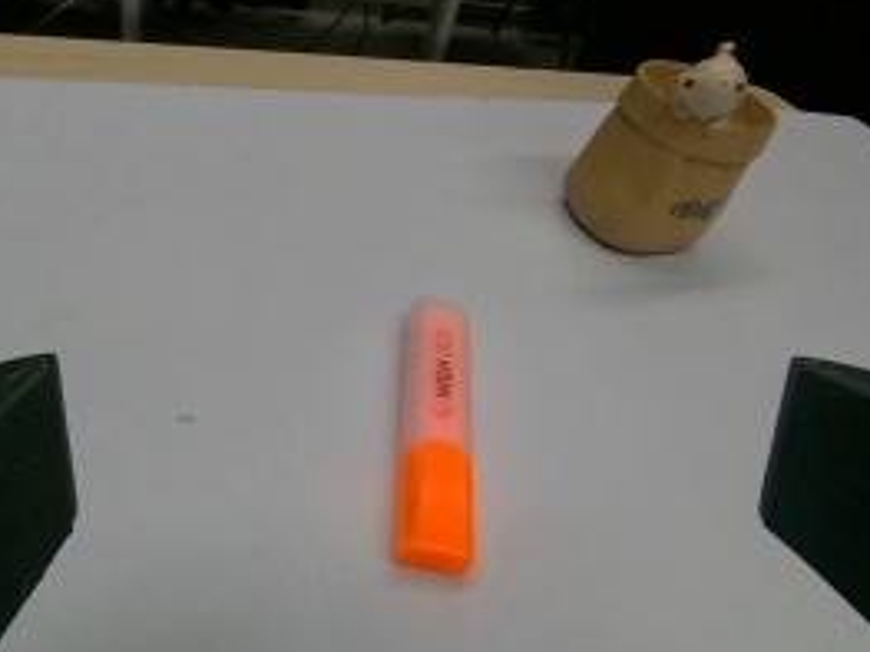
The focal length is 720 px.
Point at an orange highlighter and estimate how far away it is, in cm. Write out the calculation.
Position in the image: (435, 431)
Edges: (401, 436), (468, 436)
Apparent span = 468 - 401 = 67 px
Physical span ≈ 2.3 cm
Distance from the camera = focal length × physical span / apparent span = 720 × 2.3 / 67 = 24.7 cm
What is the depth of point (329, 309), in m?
0.297
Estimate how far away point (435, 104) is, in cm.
45.6
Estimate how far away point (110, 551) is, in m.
0.204
